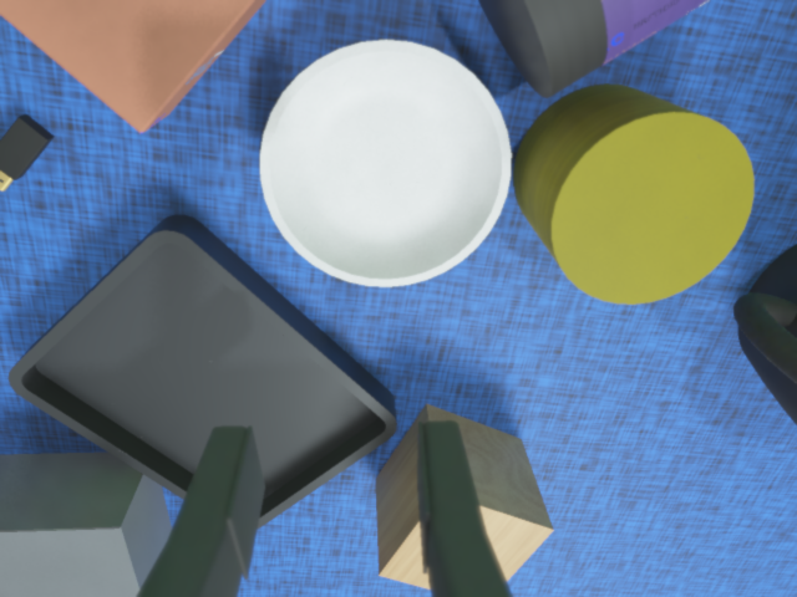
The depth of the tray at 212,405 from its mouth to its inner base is 1.1cm.
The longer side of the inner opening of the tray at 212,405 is 11.5cm.
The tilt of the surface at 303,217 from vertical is 46 degrees.
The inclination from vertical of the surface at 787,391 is 5 degrees.
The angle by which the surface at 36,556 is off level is 0 degrees.
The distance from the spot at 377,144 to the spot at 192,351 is 11.0cm.
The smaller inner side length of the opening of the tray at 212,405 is 8.9cm.
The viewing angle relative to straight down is 29 degrees.
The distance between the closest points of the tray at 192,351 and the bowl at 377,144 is 2.3cm.
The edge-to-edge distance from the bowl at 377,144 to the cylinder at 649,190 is 0.5cm.
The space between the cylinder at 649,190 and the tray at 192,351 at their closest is 9.0cm.
